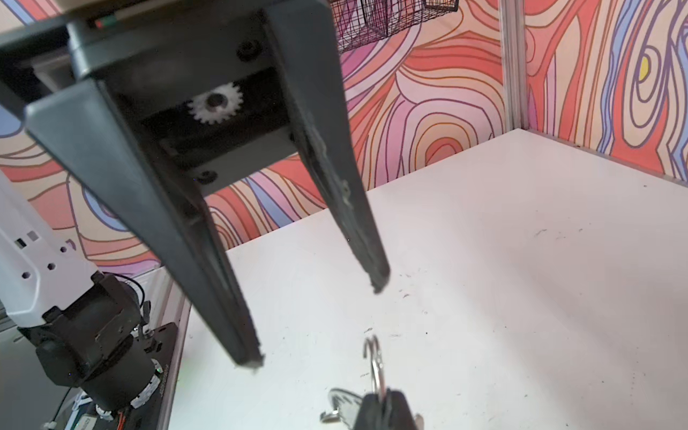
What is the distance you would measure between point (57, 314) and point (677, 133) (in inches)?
30.75

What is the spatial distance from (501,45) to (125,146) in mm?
806

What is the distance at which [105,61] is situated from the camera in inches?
3.86

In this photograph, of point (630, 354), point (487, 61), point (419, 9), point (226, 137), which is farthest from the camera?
point (487, 61)

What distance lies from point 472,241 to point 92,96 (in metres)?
0.478

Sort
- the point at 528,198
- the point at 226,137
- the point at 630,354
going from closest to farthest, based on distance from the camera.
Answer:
the point at 226,137
the point at 630,354
the point at 528,198

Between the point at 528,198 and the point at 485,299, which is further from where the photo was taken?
the point at 528,198

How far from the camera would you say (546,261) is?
422 mm

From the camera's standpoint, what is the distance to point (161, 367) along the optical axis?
1.578 feet

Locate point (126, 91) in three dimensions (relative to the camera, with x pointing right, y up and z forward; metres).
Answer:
(-0.059, 0.032, 0.105)

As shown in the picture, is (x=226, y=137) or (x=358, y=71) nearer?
(x=226, y=137)

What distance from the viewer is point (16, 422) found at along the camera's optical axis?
1.599 ft

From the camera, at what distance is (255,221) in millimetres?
748

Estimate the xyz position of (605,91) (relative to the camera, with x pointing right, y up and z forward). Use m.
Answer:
(0.446, 0.197, 0.563)

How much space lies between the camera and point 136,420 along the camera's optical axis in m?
0.421

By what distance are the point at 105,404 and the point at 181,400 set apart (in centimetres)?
7.5

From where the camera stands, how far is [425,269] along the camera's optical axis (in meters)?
0.483

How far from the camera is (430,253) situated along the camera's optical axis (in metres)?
0.505

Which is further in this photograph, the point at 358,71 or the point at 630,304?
the point at 358,71

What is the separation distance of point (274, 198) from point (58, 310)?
41.1 centimetres

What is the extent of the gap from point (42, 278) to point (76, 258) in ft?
0.105

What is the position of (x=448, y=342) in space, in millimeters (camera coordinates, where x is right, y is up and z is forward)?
(113, -128, 377)

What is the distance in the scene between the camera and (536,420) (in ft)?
0.946
